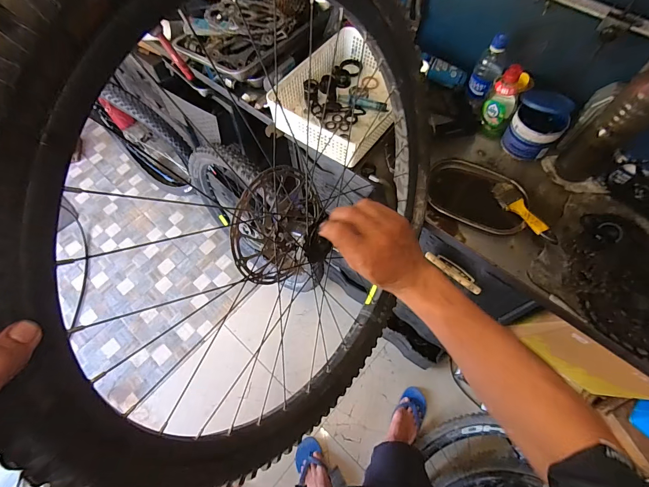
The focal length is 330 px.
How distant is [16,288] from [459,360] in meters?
0.40

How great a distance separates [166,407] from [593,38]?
1727 mm

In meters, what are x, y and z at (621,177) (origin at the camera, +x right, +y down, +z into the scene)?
(0.594, -0.132, 0.653)

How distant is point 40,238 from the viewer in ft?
0.71

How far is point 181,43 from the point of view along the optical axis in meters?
0.86

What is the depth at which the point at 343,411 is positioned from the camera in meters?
1.28

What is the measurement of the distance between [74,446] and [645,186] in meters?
0.92

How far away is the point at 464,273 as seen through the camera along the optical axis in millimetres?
736

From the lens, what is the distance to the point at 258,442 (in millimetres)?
460

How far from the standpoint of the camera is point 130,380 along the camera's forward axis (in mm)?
1361

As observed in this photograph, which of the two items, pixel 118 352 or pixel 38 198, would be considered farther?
pixel 118 352

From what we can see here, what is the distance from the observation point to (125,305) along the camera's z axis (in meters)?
1.52

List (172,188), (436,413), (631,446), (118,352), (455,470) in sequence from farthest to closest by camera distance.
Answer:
(172,188), (118,352), (436,413), (455,470), (631,446)

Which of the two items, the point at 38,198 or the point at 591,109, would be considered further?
the point at 591,109

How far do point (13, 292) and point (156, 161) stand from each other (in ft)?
5.81

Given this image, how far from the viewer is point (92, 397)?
0.27 metres

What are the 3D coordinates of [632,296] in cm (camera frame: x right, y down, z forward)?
(55.0, 9.4, 58.5)

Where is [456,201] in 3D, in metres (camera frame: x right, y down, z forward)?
(0.461, -0.145, 1.142)

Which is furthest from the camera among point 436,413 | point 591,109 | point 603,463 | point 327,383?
point 436,413

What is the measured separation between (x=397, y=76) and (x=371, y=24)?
0.09 metres

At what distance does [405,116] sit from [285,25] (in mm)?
487

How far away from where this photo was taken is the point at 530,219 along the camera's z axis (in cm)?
63.8

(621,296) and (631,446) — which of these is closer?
(621,296)
